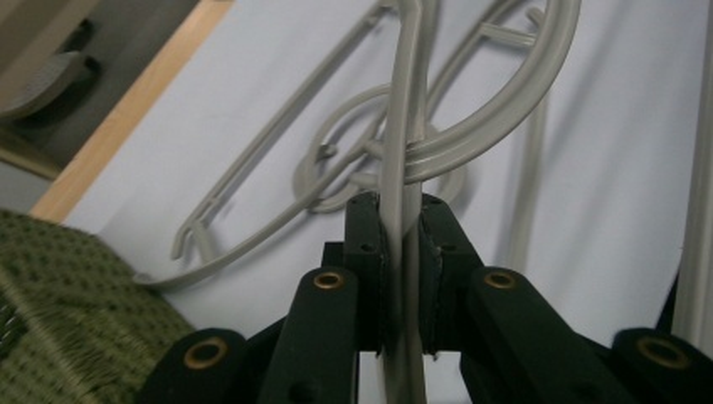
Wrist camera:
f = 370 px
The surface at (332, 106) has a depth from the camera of 0.34 m.
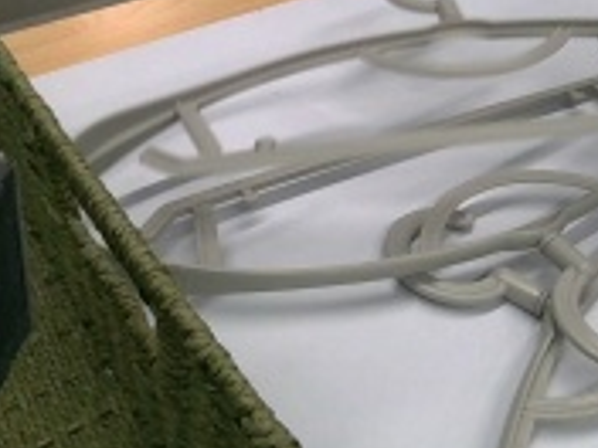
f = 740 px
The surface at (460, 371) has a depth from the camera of 0.32 m.
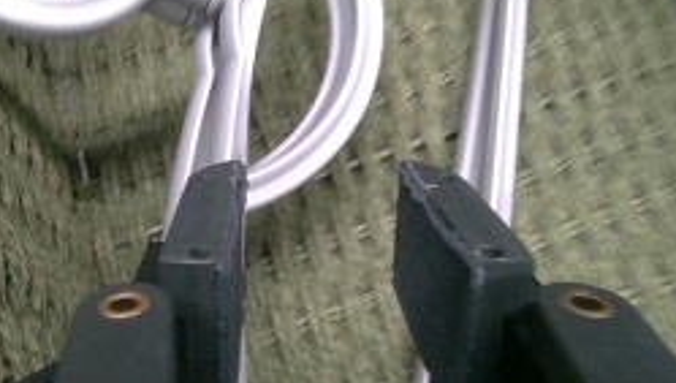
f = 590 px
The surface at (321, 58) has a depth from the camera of 0.23 m.
